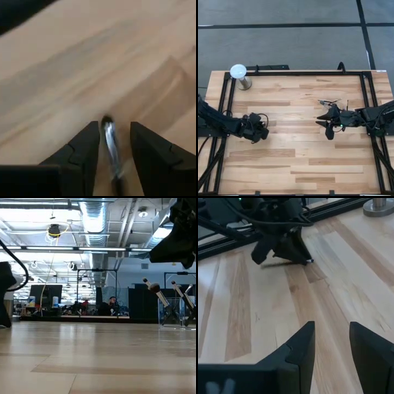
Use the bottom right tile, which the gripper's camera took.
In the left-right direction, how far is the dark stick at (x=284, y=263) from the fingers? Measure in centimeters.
Left 8.9 cm
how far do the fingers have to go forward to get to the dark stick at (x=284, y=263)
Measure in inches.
13.6 in
